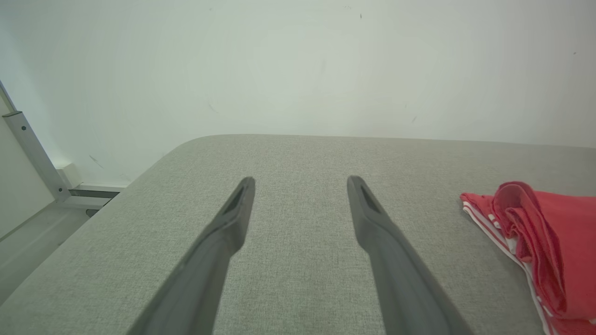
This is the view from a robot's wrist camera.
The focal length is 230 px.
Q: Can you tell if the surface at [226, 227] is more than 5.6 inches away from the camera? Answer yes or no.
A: No
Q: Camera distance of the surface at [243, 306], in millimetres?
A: 197 millimetres
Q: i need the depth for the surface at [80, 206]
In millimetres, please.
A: 771 millimetres
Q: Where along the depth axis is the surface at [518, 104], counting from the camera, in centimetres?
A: 59.5 centimetres
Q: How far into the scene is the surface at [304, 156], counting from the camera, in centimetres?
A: 40.3 centimetres
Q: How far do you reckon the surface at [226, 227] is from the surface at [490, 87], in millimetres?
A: 778 millimetres
